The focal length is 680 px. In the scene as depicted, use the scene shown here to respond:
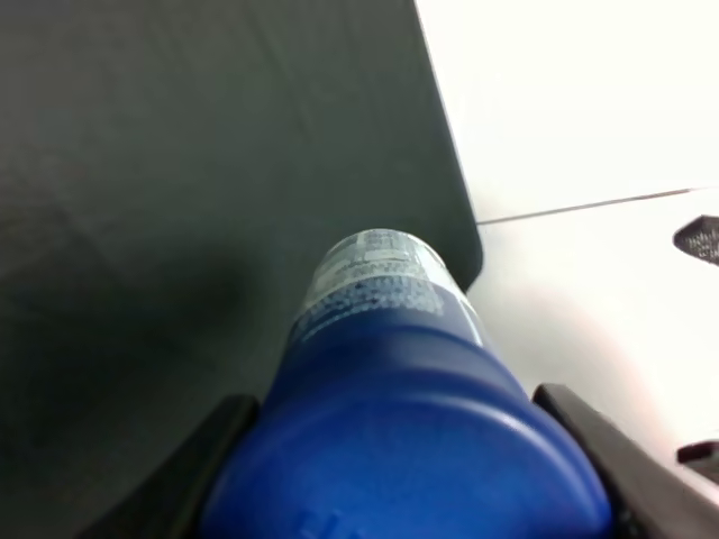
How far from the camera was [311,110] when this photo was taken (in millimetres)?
420

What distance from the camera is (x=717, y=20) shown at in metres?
0.556

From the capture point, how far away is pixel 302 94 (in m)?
0.414

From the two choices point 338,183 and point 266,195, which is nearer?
point 266,195

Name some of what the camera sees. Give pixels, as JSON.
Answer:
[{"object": "bottle", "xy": [393, 393]}]

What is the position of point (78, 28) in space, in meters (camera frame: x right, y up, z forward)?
(-0.119, 0.101, 0.293)

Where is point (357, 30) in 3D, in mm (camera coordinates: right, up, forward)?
(0, 161, 471)

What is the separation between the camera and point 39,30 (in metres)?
0.280

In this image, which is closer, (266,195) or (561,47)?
(266,195)

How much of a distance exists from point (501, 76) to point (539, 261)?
190mm

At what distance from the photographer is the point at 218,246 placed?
13.84 inches

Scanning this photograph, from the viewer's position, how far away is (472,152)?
69.1 centimetres

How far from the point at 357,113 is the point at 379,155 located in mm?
35

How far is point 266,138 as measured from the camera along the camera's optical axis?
385mm

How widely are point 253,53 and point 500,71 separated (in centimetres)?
29.9

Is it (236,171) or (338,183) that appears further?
(338,183)

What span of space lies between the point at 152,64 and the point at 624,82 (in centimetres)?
44.1

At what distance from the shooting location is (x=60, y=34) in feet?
0.940
